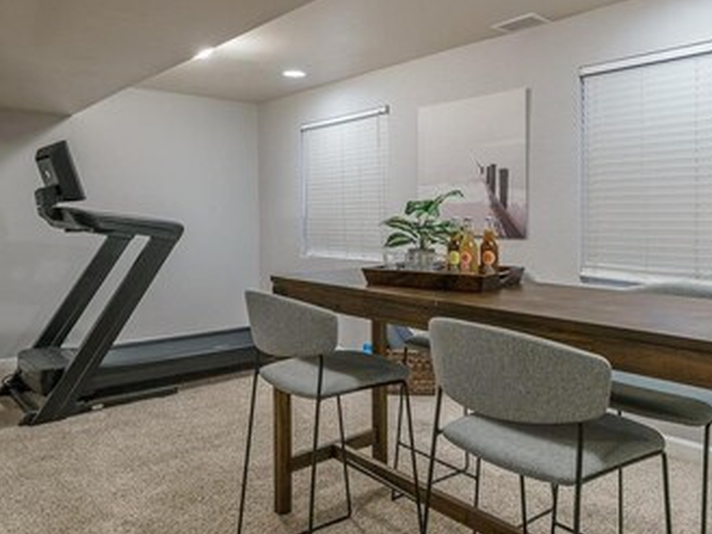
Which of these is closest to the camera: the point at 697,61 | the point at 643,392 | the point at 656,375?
the point at 656,375

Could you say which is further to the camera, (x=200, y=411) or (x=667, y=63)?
(x=200, y=411)

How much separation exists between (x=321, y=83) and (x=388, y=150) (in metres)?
0.95

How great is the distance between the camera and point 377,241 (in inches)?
183

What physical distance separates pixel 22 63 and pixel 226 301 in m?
2.89

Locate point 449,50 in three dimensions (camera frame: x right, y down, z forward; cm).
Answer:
(61, -142, 393)

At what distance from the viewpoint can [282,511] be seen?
2.53 meters

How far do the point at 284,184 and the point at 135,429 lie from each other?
2687 mm

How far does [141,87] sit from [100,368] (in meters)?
2.47

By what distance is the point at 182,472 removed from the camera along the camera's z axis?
9.65 feet

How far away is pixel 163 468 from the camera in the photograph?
2.99 m

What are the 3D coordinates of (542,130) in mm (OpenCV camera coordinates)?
(1067, -784, 3429)

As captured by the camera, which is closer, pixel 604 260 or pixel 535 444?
pixel 535 444

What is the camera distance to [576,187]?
10.8ft

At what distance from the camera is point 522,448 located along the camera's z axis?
1442 mm

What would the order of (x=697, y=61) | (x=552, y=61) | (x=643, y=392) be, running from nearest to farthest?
(x=643, y=392) < (x=697, y=61) < (x=552, y=61)

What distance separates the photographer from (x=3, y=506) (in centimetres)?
264

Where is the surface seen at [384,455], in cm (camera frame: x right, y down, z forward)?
(13, 82, 275)

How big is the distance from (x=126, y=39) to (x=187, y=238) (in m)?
2.78

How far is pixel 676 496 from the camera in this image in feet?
8.53

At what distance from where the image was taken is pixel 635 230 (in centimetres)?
308

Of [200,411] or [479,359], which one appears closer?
[479,359]

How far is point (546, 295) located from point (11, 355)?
174 inches
